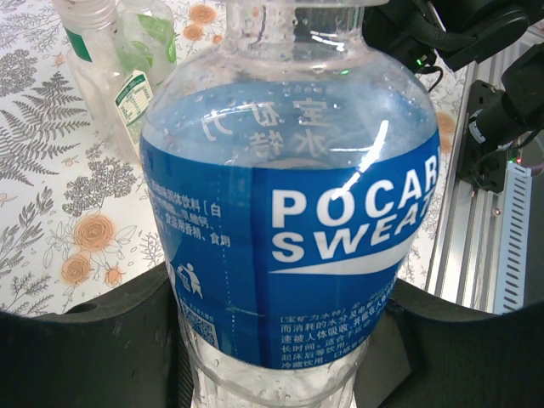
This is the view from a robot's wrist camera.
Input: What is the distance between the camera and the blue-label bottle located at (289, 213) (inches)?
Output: 2.1in
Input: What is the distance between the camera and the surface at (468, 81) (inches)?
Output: 21.8in
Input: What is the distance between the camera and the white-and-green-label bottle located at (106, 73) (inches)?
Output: 10.9in
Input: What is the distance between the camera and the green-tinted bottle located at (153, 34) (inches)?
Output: 13.4in
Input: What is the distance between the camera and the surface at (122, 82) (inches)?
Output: 11.5in
